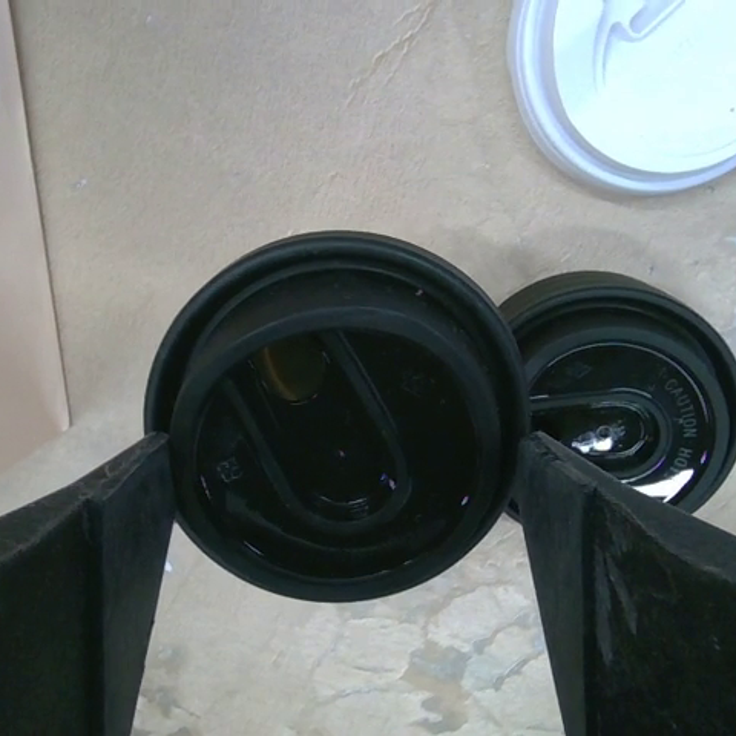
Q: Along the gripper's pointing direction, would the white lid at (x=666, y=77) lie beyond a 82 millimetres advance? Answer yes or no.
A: Yes
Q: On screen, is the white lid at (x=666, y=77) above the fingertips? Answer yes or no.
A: Yes
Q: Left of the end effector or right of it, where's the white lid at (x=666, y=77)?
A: Right
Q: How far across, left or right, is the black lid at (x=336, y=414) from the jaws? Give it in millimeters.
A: 2 millimetres left
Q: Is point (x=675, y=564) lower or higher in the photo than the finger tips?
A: Lower
